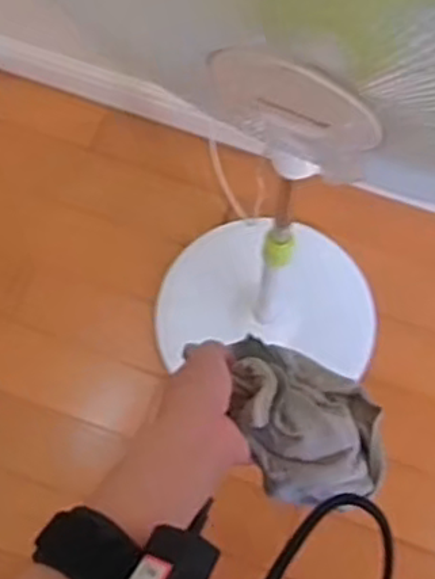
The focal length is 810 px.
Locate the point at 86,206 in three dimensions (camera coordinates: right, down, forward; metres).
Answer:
(-0.258, -0.162, 1.602)

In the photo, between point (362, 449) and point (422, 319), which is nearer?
point (362, 449)

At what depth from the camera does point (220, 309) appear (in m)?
1.483

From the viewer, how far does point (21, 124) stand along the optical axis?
1670 millimetres

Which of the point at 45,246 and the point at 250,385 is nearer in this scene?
the point at 250,385

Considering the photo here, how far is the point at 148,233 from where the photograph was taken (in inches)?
61.18

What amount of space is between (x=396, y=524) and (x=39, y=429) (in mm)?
691

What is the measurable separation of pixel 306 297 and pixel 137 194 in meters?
0.383

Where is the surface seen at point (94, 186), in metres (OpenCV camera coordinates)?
(-0.243, -0.202, 1.606)

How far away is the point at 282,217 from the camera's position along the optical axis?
1.181 metres

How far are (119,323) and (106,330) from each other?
30 millimetres

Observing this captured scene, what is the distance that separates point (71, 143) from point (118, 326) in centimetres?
39.1

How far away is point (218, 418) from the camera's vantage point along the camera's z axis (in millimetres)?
476

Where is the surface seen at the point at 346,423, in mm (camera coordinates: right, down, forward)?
(83, 86, 517)

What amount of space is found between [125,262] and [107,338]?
0.150 meters

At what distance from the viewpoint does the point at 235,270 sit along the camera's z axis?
1469 mm

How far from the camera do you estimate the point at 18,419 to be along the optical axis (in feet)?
4.993

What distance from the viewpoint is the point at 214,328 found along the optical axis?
1.482 m

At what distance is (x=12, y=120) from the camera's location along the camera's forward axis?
5.493 ft

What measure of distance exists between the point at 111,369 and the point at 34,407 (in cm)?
16.2

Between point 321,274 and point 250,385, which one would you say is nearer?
point 250,385
